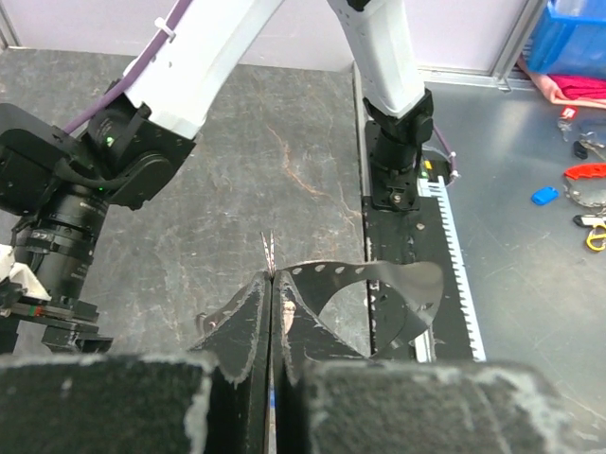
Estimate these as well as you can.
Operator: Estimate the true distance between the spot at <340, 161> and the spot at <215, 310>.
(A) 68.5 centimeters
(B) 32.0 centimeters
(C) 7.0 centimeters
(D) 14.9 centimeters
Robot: (B)
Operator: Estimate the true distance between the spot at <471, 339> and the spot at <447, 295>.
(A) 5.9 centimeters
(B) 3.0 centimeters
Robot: (A)
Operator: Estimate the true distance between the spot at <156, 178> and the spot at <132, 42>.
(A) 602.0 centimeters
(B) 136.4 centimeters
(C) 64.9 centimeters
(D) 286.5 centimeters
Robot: (C)
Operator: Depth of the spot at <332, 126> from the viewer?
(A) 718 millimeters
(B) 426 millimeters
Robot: (A)
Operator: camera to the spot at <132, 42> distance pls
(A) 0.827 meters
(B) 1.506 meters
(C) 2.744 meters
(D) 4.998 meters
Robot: (A)
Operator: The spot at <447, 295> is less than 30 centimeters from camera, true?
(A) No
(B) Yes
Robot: (A)
